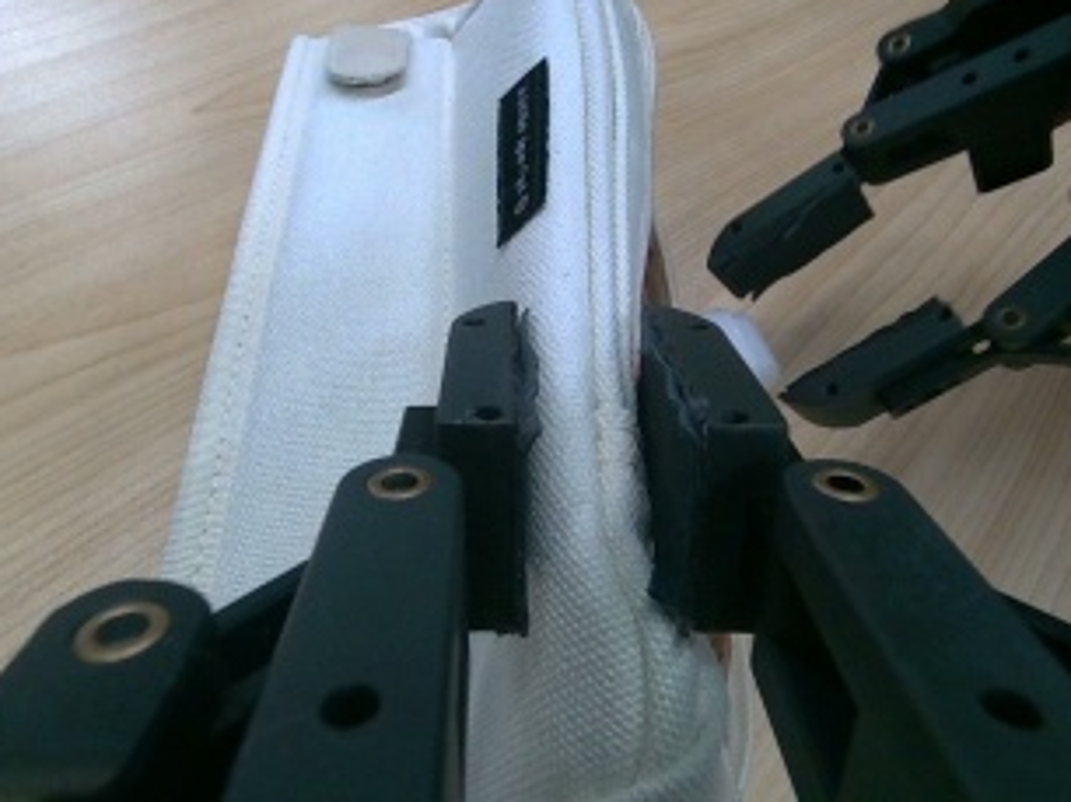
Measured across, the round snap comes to 25mm.
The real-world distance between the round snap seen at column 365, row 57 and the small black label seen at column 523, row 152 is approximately 107mm.
